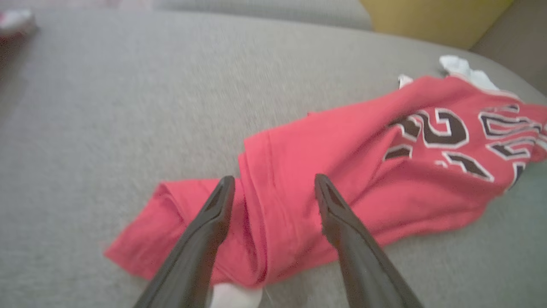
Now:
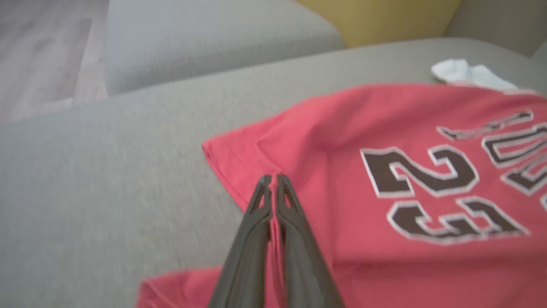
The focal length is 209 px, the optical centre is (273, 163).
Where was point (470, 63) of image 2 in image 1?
[472, 66]
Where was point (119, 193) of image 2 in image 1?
[165, 63]
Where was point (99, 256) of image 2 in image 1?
[146, 91]
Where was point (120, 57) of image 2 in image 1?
out of view
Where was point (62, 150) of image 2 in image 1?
[124, 30]
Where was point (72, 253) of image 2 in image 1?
[127, 85]
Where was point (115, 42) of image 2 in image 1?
out of view
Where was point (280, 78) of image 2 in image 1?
[305, 31]
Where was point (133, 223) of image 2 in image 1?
[173, 81]
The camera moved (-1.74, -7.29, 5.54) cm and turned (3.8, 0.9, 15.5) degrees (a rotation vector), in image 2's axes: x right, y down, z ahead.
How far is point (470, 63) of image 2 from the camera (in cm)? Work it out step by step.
Match in image 1: (472, 66)
Lens distortion: too large to triangulate
Estimated depth ≈ 32.0 cm
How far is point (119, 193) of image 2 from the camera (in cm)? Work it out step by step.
Match in image 1: (165, 63)
Lens distortion: small
With the camera's turn undone = (165, 63) rotated by (-3.8, -0.9, -15.5) degrees = (143, 111)
Parallax in y = 111 - 193 = -82 px
Pixels from centre = 111 - 163 = -52 px
Depth = (focal length · move down - pixels from centre · move ahead) / parallax = (209 · (-7.29) - (-52) · 5.54) / (-82) = (-1523.61 - (-288.08)) / (-82) = -1235.53 / (-82) = 15.1 cm
